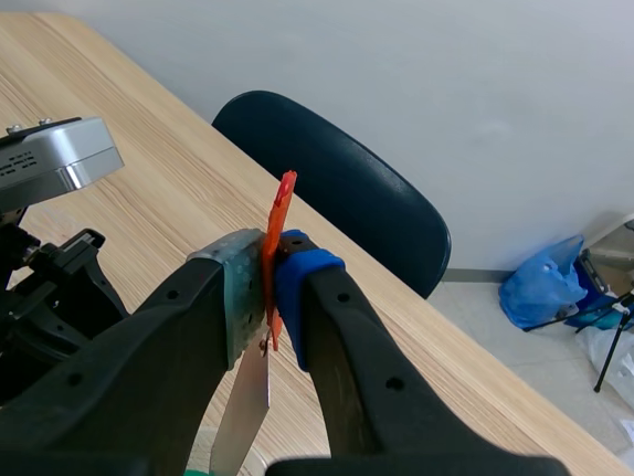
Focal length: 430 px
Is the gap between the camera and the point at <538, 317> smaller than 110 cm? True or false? False.
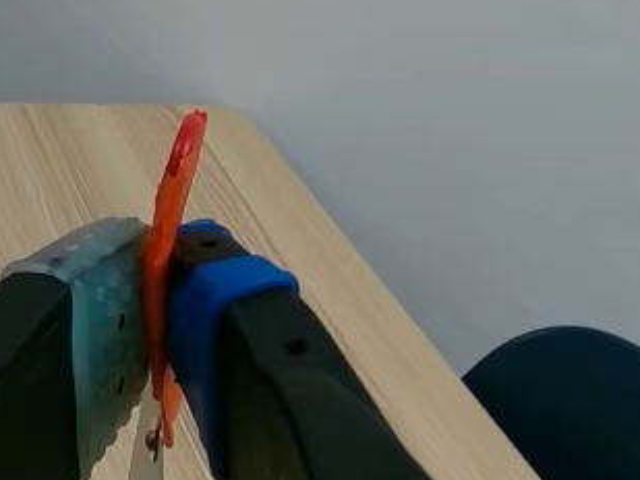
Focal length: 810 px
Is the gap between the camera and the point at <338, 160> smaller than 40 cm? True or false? False.
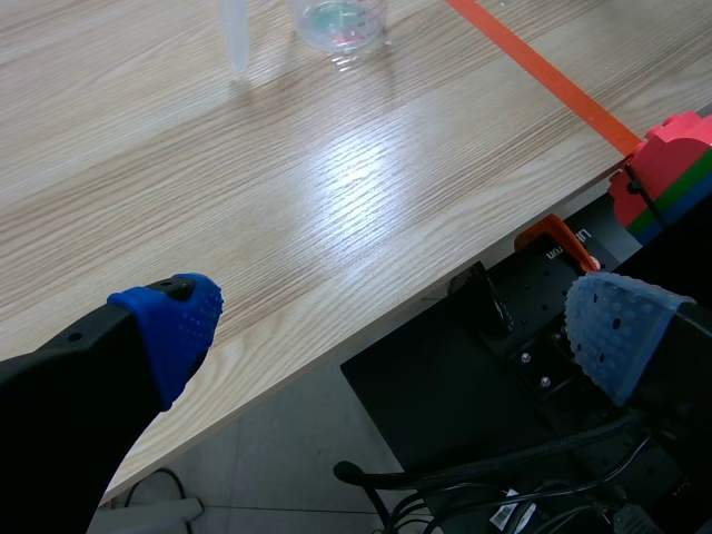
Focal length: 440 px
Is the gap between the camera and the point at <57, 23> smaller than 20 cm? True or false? False.
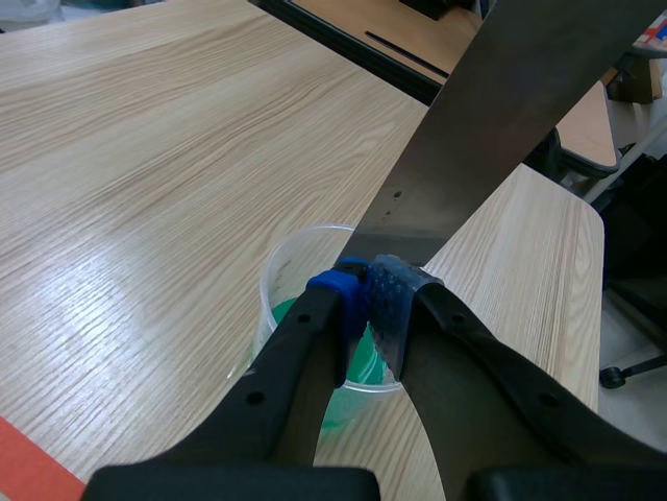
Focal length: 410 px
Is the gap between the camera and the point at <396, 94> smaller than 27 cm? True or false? False.
